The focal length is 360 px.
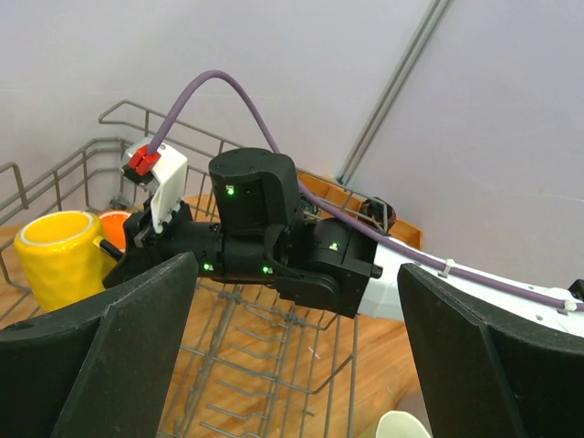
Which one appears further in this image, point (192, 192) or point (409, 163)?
point (409, 163)

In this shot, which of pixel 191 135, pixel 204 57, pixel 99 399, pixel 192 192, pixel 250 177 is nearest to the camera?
pixel 99 399

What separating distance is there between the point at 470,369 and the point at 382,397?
570mm

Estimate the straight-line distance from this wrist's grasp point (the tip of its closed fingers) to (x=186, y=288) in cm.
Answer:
4.4

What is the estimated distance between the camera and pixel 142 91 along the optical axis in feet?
1.796

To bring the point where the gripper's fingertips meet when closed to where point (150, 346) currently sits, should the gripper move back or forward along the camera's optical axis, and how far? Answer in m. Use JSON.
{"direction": "back", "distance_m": 0.044}

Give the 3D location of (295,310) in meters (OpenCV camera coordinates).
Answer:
(-0.004, 0.158, 0.638)

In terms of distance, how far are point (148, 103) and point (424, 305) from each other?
0.574 meters

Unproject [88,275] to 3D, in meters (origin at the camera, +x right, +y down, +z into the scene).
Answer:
(-0.228, 0.057, 0.384)

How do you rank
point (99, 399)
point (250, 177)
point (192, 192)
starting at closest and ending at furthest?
point (99, 399)
point (250, 177)
point (192, 192)

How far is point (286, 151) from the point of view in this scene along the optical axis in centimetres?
84.7

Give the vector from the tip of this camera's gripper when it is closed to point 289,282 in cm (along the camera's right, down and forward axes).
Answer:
(-0.6, 3.2, 15.0)

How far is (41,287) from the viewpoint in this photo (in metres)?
0.369

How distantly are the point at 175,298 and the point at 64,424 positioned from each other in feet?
0.186

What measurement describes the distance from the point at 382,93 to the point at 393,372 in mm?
641

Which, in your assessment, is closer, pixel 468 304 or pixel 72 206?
pixel 468 304

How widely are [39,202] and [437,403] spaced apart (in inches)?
25.66

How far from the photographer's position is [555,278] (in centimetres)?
70.2

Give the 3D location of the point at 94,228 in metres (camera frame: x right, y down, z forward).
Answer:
(-0.222, 0.007, 0.386)

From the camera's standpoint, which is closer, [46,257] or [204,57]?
[46,257]

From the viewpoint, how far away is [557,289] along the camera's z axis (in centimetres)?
30.0

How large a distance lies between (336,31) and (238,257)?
1.787ft

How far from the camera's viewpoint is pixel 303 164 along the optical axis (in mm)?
923

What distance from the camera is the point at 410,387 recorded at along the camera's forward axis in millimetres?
618

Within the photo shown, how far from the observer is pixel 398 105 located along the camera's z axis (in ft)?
2.909

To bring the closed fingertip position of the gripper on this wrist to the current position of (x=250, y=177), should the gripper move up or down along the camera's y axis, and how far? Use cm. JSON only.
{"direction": "up", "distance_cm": 5.4}

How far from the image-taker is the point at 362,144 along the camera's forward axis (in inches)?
38.17
